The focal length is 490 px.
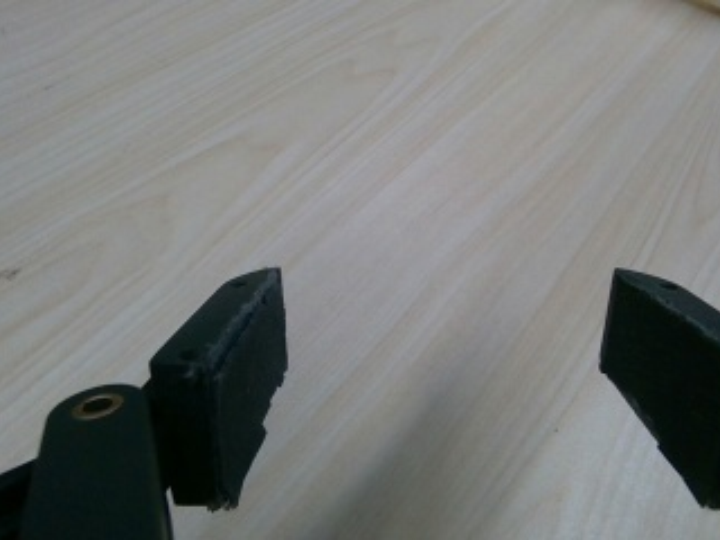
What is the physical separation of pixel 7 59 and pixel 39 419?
19.0cm

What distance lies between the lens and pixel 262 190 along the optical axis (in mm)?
214

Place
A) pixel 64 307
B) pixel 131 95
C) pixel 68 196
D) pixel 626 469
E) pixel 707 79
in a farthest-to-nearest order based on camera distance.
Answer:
1. pixel 707 79
2. pixel 131 95
3. pixel 68 196
4. pixel 64 307
5. pixel 626 469

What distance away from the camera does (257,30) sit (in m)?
0.274

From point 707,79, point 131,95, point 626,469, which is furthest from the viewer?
point 707,79

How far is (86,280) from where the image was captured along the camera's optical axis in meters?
0.190

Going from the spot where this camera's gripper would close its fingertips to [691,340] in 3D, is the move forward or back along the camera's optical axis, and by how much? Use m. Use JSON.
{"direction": "back", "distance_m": 0.038}

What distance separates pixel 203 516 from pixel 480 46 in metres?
0.263

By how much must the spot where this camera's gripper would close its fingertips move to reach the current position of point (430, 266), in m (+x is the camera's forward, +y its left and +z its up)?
(0.083, -0.009, 0.009)

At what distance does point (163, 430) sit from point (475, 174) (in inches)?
7.29

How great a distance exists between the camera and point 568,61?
26.8cm

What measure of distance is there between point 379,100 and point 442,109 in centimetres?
3.2

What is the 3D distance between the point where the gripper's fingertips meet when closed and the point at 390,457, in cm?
7.0

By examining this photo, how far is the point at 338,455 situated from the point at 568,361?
3.51 inches

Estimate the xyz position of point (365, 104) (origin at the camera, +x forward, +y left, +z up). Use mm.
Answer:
(244, -3, 82)

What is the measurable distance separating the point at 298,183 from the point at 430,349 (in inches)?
3.70

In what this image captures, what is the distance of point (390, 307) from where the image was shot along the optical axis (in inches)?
7.31

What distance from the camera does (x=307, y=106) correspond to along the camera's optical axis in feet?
0.795

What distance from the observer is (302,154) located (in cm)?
22.6

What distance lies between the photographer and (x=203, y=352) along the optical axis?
0.230ft

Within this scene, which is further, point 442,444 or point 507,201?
point 507,201

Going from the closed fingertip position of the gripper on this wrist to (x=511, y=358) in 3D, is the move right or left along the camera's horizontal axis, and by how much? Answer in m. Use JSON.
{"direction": "right", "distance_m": 0.036}

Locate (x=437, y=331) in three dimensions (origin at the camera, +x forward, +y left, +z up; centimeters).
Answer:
(18.1, -2.9, -2.3)

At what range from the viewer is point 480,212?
21.0cm

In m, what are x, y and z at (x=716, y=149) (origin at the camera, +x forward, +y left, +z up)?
(0.235, -0.184, 0.062)

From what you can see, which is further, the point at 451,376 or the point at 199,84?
the point at 199,84

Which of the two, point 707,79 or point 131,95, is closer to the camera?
point 131,95
